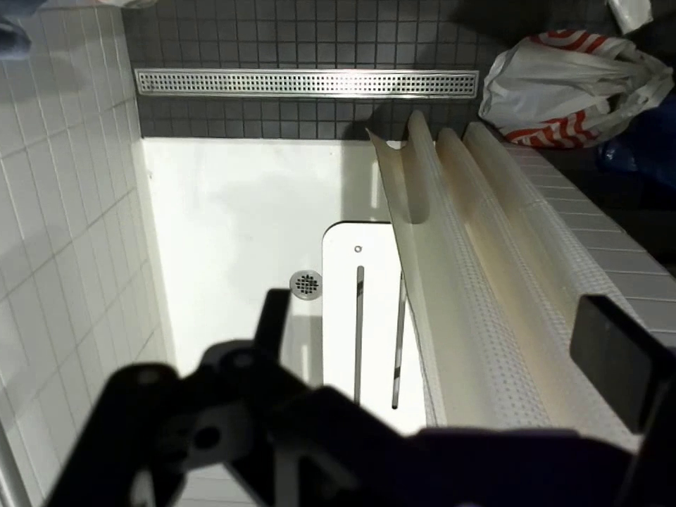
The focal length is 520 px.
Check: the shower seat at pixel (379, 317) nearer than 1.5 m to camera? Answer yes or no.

Yes

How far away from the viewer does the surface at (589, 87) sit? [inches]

Its depth is about 50.9 in.

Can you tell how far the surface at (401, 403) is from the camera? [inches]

About 51.5 in from the camera.

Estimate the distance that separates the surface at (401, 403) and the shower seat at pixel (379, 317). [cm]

26.4 cm

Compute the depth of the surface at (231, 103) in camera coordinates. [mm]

Somewhere near 1601 mm.

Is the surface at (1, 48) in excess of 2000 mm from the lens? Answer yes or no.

No

